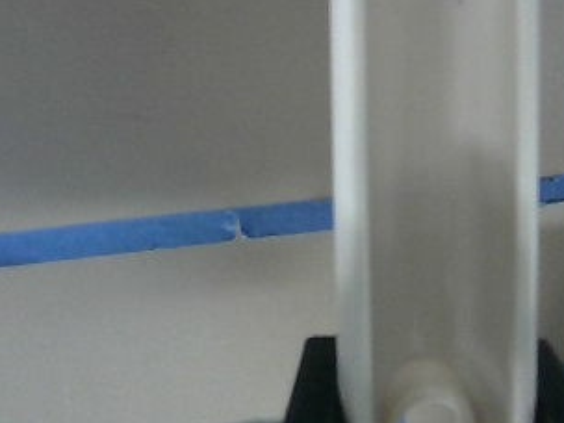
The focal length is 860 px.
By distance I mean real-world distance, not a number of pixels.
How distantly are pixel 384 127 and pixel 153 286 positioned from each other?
4.05 inches

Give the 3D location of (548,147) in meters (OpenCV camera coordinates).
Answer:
(0.069, -0.017, 0.216)

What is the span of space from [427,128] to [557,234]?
0.336ft

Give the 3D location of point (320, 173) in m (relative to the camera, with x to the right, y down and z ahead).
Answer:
(0.010, -0.010, 0.215)

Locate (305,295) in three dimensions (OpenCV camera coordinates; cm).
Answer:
(0.6, 2.2, 22.7)

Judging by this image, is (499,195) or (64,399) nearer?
(499,195)

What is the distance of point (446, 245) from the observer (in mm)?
140

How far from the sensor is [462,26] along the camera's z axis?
13.6cm

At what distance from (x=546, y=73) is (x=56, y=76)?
0.385ft

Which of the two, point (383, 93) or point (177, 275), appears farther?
point (177, 275)

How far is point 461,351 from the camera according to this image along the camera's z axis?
5.54 inches

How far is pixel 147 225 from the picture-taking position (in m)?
0.216

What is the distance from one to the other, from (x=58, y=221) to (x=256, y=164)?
0.163 ft

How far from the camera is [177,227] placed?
21.7cm

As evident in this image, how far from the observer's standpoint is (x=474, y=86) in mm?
137

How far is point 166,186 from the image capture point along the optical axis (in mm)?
213

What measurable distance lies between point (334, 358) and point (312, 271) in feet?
0.274

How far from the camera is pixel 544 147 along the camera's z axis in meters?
0.216

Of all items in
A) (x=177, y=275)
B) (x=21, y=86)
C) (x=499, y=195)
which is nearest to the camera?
(x=499, y=195)

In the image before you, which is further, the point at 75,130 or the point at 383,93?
the point at 75,130

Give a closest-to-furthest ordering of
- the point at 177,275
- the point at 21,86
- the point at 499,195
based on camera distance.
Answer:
1. the point at 499,195
2. the point at 21,86
3. the point at 177,275

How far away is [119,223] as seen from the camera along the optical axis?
8.48 inches

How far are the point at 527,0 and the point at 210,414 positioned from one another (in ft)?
0.490
